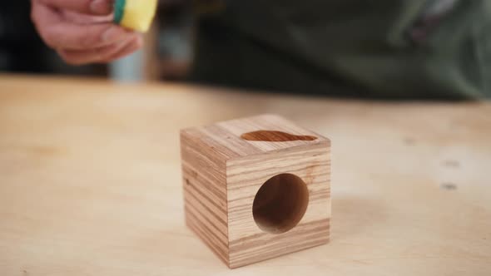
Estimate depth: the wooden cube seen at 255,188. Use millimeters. About 651 mm.
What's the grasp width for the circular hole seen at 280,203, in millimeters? About 52 mm.
